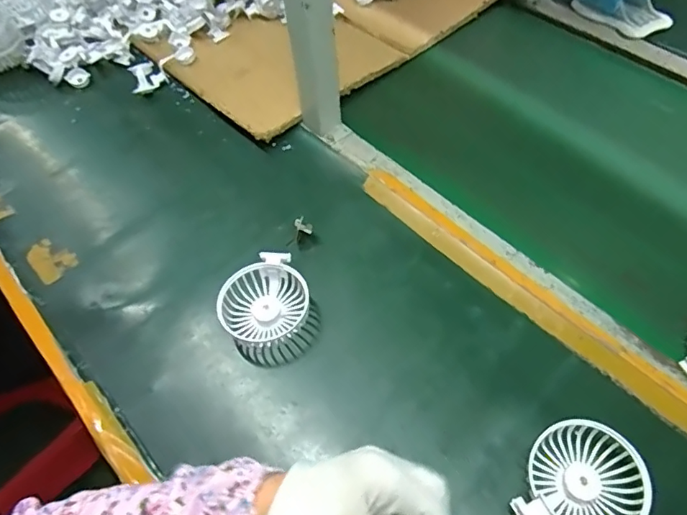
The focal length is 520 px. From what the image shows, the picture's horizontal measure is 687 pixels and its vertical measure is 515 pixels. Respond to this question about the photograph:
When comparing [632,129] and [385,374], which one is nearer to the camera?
[385,374]

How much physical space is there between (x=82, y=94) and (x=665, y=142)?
0.81 meters

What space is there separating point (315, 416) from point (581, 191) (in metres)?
0.49

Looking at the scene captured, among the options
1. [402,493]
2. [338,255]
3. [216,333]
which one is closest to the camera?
[402,493]

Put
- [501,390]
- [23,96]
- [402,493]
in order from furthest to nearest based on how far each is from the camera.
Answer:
1. [23,96]
2. [501,390]
3. [402,493]

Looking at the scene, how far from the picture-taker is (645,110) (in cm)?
66.5

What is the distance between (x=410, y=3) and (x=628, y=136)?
391 millimetres

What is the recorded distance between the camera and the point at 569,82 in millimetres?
713

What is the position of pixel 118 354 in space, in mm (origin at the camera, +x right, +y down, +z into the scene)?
(-225, 98, 527)

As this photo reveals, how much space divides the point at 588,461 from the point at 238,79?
642mm

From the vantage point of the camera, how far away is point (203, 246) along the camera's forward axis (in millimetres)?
595

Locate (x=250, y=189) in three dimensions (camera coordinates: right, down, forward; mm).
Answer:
(-114, -84, 640)

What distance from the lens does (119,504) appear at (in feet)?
1.20

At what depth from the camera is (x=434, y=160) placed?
0.75 meters

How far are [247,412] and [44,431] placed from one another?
704mm

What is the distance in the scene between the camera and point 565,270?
745 mm

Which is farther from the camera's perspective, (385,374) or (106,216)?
(106,216)

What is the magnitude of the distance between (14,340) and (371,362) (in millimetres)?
507

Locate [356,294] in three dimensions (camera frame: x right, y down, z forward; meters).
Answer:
(0.014, 0.040, 0.558)

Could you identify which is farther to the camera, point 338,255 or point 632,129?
point 632,129

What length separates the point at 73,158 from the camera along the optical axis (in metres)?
0.69

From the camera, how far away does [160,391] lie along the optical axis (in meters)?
0.51

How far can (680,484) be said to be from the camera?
41.3 cm
